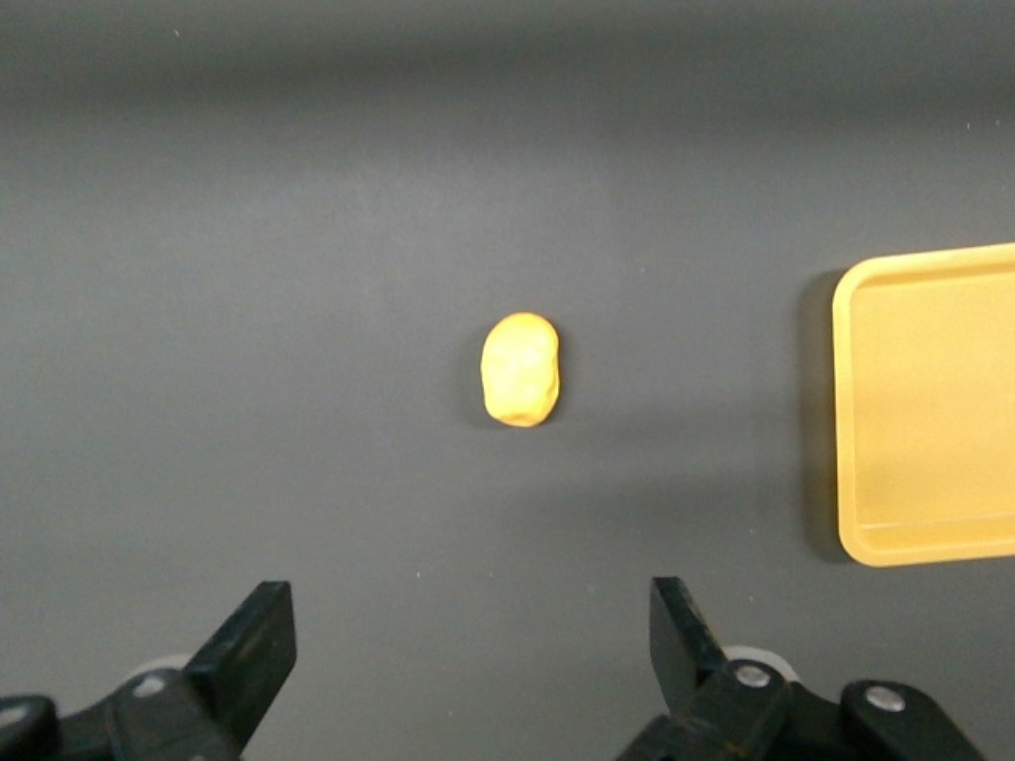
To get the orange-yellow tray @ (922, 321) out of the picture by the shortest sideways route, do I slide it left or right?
right

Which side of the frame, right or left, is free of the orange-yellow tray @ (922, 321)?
left

